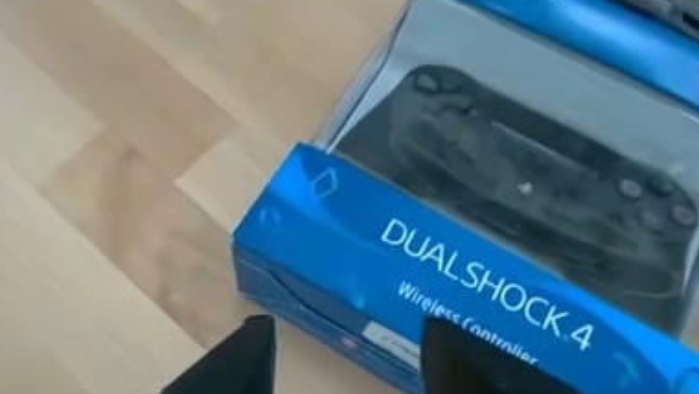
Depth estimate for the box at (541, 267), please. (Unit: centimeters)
Close to 23.6 centimeters.
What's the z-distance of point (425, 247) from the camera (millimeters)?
Estimated at 215 millimeters.
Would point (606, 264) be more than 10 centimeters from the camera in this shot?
yes
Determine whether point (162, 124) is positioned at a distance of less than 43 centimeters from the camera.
yes
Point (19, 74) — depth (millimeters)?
303 millimeters, roughly.
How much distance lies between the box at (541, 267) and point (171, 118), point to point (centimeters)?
~19.0 centimeters
